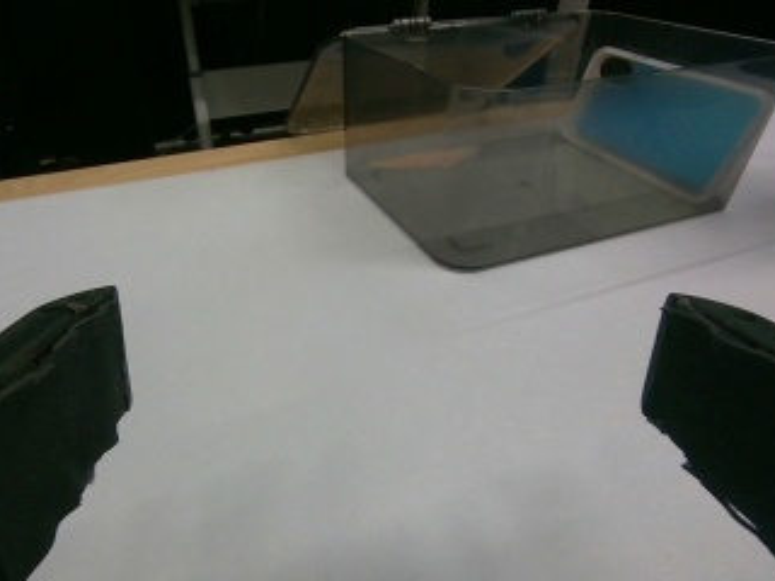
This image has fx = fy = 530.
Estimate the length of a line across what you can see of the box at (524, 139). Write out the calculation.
Physical size ≈ 25.9 cm
Edges: (346, 151), (767, 124)
Size in the image = sqrt((767 - 346)^2 + (151 - 124)^2) = 422 px
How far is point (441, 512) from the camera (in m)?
0.178
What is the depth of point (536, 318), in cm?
26.1
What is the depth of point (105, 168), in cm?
46.8
